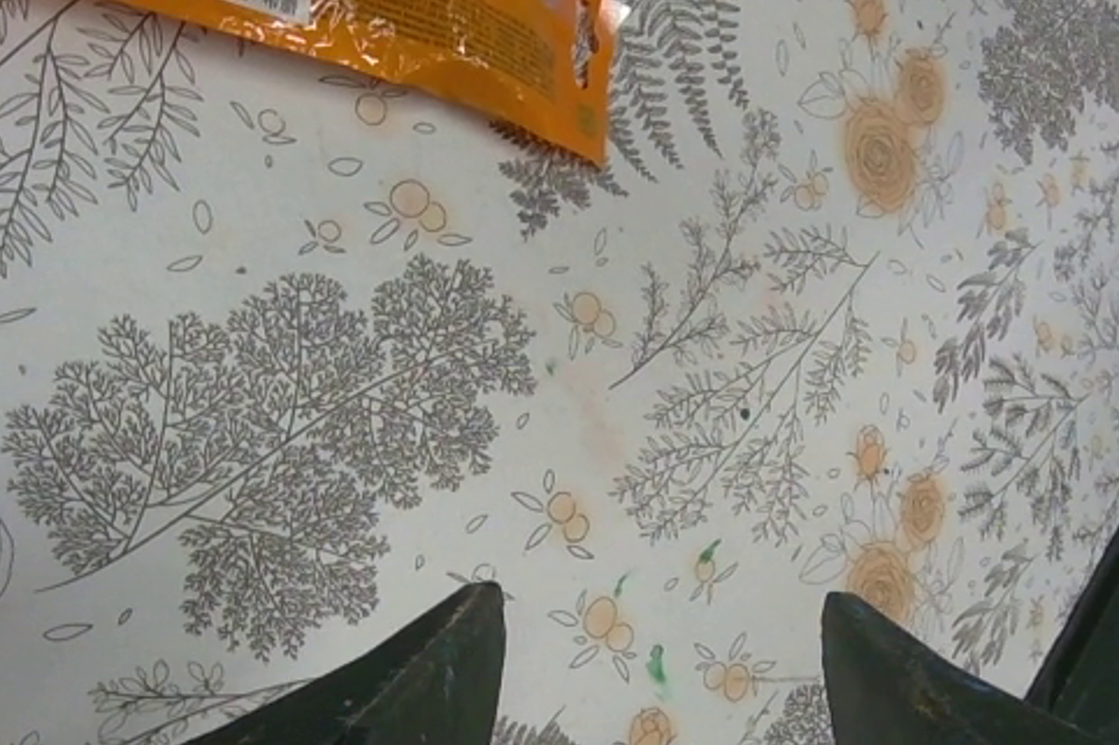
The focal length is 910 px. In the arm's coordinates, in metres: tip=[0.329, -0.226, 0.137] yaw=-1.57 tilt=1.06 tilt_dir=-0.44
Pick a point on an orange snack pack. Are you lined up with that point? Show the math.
Orange snack pack: pixel (488, 22)
Spot straight below the gripper: (400, 579)
Offset right in the picture ≈ 0.012 m
Offset up in the picture ≈ 0.146 m
Picture right, in the arm's axes = (cos(yaw), sin(yaw)) = (cos(-1.57), sin(-1.57)) = (0.001, -1.000)
Picture up, in the arm's axes = (-sin(yaw), cos(yaw)) = (1.000, 0.001)
Move = offset right * picture right + offset up * picture up = 0.012 * (0.001, -1.000) + 0.146 * (1.000, 0.001) = (0.146, -0.012) m
Target = tip + move = (0.329, -0.226) + (0.146, -0.012) = (0.475, -0.238) m
Distance to move = sqrt(0.146^2 + (-0.012)^2) = 0.146 m
Lined up (within 0.02 m)? 0.146 >= 0.02, so no
